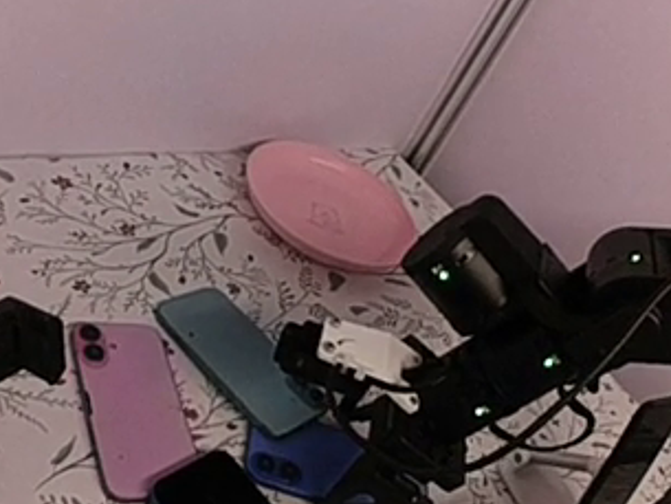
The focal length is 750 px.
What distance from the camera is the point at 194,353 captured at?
561 millimetres

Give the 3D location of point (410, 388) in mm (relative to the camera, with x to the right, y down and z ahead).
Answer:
(47, 87, 472)

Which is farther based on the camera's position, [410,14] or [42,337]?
[410,14]

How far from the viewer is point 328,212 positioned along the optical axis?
2.635 ft

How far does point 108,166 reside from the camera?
0.695 meters

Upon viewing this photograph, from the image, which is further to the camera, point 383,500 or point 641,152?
point 641,152

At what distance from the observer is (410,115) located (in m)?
0.981

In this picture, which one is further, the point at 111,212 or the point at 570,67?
the point at 570,67

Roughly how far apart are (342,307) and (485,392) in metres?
0.265

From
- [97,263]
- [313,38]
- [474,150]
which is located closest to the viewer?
[97,263]

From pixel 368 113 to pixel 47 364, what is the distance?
28.18 inches

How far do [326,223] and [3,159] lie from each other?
33.4cm

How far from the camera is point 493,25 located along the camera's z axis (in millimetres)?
912

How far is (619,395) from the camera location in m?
0.803

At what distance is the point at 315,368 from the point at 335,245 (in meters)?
0.308

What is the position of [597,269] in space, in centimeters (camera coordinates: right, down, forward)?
(15.1, 1.2, 41.8)

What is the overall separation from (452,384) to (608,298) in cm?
11.4

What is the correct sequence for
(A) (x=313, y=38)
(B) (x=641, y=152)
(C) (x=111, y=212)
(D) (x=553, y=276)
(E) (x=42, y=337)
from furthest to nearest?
(B) (x=641, y=152) > (A) (x=313, y=38) > (C) (x=111, y=212) > (D) (x=553, y=276) > (E) (x=42, y=337)

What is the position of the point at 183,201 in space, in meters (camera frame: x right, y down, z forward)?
(-0.145, -0.047, 0.708)

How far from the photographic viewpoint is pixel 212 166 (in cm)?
77.8

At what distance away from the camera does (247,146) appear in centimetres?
82.6

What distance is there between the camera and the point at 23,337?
25.1 cm

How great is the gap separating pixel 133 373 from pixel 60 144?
26.0cm
